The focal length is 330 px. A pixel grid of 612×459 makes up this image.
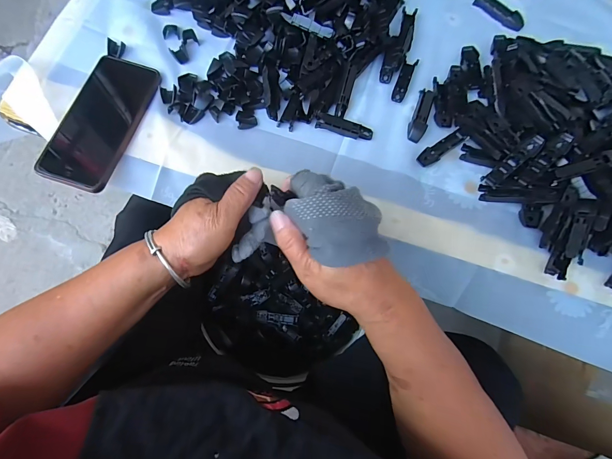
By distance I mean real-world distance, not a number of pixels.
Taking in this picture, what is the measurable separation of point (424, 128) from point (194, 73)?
28.0 cm

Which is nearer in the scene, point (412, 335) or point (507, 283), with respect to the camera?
point (412, 335)

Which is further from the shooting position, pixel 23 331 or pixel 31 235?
pixel 31 235

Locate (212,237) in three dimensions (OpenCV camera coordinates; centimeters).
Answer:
(-7.6, 0.7, 26.3)

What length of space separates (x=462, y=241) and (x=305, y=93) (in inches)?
9.20

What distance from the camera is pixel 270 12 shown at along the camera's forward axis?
0.414 m

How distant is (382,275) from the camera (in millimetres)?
273

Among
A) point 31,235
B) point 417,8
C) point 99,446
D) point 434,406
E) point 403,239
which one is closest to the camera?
point 99,446

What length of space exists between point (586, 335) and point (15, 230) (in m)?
1.081

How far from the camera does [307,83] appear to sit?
0.376 m

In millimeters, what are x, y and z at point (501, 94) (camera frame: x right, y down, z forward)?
(217, -150, 403)

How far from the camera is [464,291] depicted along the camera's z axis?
37.0 centimetres

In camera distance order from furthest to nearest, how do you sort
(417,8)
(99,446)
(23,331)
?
(417,8) → (23,331) → (99,446)

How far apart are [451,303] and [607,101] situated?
0.263 meters

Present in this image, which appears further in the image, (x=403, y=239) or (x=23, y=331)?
(x=403, y=239)

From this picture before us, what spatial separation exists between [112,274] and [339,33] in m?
0.366

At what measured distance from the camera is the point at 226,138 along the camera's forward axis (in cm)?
38.1

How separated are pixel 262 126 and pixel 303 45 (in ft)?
0.363

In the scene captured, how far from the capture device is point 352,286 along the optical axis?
26.0 cm

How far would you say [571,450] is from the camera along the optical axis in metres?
0.453

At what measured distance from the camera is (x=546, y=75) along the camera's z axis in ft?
1.383

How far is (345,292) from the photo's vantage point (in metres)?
0.263

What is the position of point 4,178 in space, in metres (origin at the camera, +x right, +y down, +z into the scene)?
(-0.775, -0.130, 0.792)
